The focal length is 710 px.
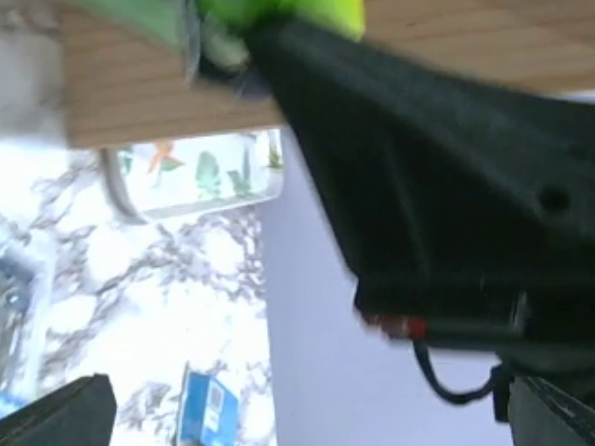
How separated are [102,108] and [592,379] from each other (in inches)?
16.40

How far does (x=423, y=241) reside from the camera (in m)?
0.201

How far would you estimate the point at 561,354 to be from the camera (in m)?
0.197

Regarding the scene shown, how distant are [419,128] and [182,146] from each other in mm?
566

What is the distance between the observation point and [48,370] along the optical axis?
48.9 cm

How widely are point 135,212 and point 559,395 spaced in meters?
0.534

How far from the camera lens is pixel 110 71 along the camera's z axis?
1.781 feet

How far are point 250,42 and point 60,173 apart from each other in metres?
0.383

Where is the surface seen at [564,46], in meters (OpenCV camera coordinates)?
(0.170, -0.111, 0.456)

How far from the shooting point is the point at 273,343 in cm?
99.3

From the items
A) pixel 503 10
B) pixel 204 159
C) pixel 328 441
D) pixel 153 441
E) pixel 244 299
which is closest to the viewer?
pixel 503 10

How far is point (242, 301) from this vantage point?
869mm

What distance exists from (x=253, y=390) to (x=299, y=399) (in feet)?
0.427

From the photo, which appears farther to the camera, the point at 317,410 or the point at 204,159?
the point at 317,410

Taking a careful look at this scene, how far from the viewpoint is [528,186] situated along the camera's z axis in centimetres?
17.7

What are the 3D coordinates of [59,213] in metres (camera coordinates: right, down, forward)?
(-0.171, -0.005, 0.525)

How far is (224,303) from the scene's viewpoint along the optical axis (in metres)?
0.809

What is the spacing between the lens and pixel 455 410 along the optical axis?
0.943 meters

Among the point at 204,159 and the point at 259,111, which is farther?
the point at 204,159

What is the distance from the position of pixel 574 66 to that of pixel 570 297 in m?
0.304

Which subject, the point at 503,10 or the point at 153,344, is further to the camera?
the point at 153,344

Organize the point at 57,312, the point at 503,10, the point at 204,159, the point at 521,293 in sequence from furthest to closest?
the point at 204,159 > the point at 57,312 > the point at 503,10 > the point at 521,293

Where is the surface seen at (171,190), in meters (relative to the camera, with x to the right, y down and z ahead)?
(-0.119, -0.029, 0.694)
